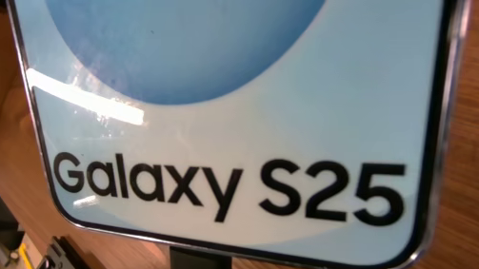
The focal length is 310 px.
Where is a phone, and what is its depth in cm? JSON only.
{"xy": [241, 117], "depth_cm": 5.3}
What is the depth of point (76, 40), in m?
0.062
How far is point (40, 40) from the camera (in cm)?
6.5
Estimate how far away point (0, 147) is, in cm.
66.1
